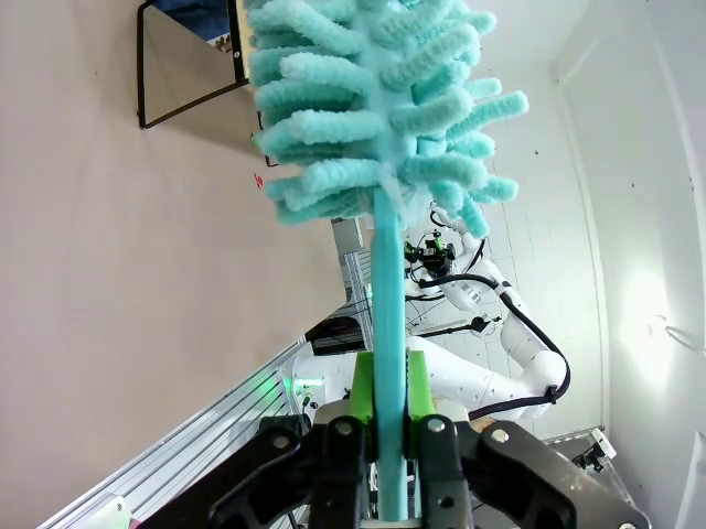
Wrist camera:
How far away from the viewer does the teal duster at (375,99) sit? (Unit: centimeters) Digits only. 10.4
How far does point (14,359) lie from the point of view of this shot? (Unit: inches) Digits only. 9.2
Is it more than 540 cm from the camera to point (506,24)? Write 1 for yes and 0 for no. 0
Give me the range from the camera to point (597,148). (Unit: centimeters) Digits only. 271.5
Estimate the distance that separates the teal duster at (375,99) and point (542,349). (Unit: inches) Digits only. 39.4
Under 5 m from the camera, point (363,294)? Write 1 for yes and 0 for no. 1
